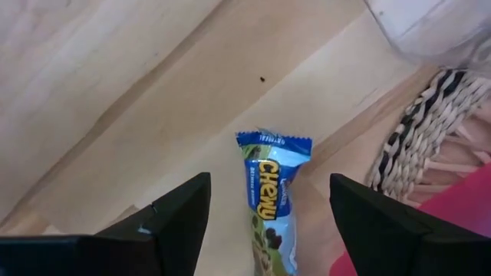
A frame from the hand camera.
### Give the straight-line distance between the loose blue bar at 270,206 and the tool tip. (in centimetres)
~2.7 cm

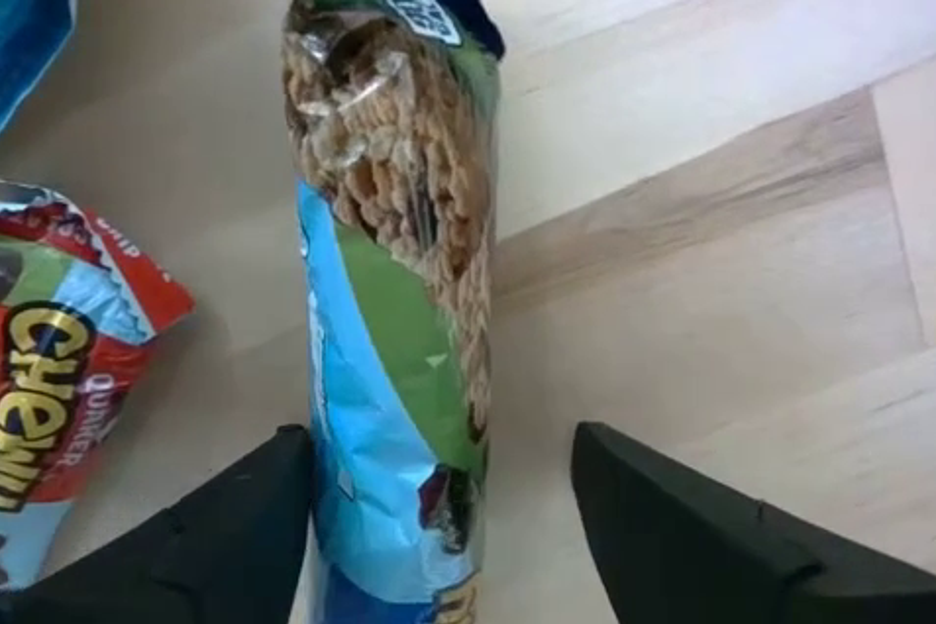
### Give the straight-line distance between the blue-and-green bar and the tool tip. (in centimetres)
~3.3 cm

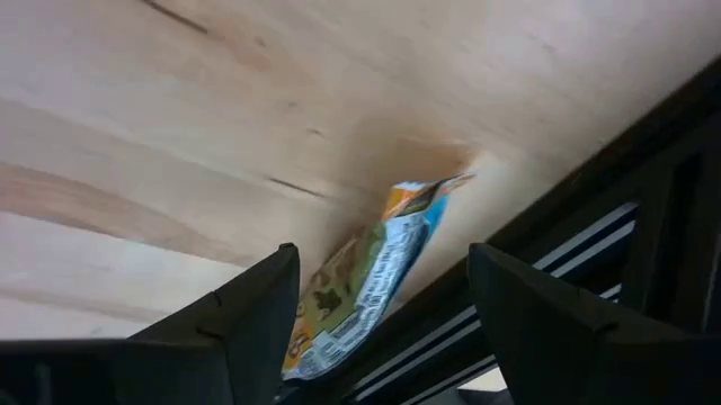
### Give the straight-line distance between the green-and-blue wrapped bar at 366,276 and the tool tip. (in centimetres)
~1.5 cm

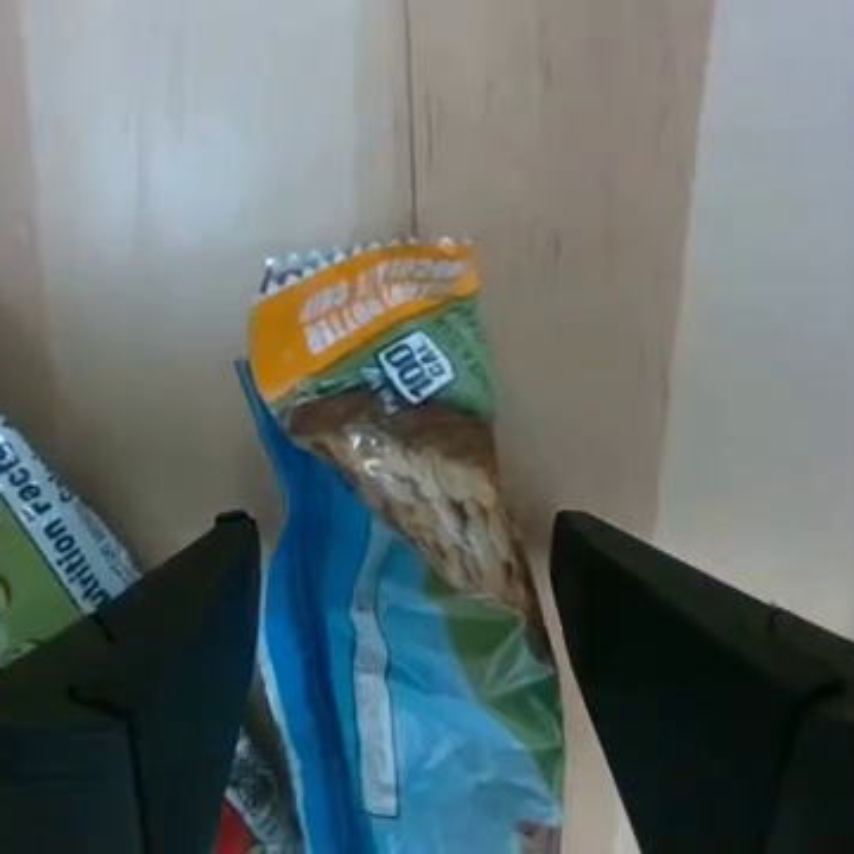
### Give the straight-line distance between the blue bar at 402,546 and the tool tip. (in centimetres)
~1.8 cm

